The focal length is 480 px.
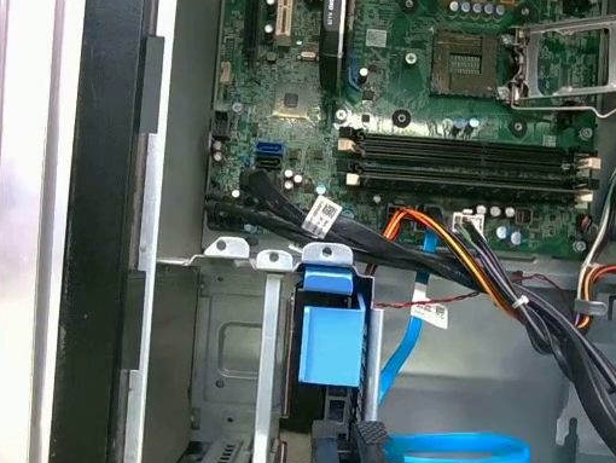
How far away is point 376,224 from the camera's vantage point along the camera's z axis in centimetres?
30.4

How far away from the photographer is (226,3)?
0.317m

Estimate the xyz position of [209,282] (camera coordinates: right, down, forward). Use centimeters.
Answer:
(-6.5, 3.4, 31.8)

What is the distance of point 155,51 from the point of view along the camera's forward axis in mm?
157

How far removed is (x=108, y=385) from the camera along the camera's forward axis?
14.6 cm

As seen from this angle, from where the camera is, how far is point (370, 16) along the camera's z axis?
31.5 cm

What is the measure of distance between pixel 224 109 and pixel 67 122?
116mm

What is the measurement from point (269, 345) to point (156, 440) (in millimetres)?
110

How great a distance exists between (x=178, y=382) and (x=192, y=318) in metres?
0.046

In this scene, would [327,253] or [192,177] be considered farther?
[192,177]

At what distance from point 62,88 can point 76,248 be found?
0.778 ft

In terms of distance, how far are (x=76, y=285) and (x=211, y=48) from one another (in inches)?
7.88

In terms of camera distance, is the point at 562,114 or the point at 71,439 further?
the point at 562,114

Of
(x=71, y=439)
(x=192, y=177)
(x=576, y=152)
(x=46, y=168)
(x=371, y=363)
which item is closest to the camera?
(x=71, y=439)

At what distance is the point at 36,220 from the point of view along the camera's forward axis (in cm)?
33.0

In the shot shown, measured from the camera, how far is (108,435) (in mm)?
145

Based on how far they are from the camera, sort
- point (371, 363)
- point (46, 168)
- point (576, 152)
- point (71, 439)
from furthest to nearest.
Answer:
point (46, 168), point (576, 152), point (371, 363), point (71, 439)

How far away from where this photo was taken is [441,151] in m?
0.300

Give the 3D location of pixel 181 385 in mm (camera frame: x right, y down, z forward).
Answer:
(-76, 92, 284)

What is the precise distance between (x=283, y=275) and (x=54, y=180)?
24.0cm

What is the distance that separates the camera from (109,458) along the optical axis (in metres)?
0.145

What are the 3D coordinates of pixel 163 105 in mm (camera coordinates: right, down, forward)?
(-47, -41, 159)

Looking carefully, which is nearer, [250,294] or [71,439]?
[71,439]
